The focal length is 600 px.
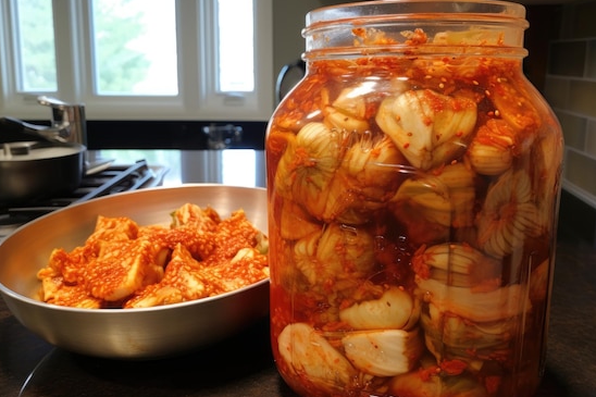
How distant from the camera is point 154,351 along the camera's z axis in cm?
47

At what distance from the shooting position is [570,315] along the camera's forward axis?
0.64 meters

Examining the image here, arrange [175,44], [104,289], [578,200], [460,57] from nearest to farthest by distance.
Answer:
1. [460,57]
2. [104,289]
3. [578,200]
4. [175,44]

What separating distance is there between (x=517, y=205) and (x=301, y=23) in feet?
8.15

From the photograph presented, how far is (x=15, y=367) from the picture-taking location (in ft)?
1.68

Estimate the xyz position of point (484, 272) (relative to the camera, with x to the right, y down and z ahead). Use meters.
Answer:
(0.12, 0.05, 0.39)

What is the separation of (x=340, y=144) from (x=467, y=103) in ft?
0.28

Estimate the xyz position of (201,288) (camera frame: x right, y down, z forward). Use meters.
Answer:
(-0.08, 0.08, 0.52)

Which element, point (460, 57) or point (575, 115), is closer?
point (460, 57)

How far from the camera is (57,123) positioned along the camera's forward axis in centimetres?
160

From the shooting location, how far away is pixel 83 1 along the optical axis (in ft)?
9.21

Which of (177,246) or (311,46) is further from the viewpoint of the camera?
(177,246)

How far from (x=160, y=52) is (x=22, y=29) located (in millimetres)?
687

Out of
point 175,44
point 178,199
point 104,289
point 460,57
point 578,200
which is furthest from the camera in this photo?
point 175,44

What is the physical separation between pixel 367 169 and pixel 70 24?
2784 mm

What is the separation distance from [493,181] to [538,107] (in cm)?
9

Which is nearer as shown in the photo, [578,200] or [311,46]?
[311,46]

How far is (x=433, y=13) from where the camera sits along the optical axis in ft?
1.32

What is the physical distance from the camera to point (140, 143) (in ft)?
9.38

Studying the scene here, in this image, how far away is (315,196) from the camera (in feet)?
1.38

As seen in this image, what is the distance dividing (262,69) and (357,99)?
8.18ft

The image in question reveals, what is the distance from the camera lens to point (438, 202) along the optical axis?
15.1 inches

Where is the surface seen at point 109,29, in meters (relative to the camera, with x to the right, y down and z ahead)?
(-0.92, -0.82, 2.89)
